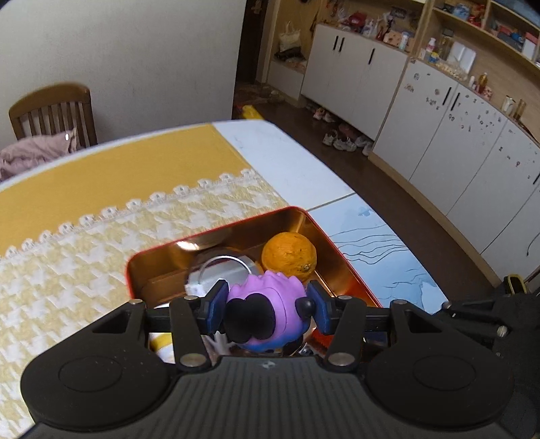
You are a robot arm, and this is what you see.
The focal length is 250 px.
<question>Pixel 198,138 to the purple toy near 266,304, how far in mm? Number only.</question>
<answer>383</answer>
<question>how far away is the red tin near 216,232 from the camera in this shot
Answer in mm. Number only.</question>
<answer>229</answer>
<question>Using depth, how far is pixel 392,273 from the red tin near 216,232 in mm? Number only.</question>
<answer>234</answer>
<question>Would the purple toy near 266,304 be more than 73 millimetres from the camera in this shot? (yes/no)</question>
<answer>yes</answer>
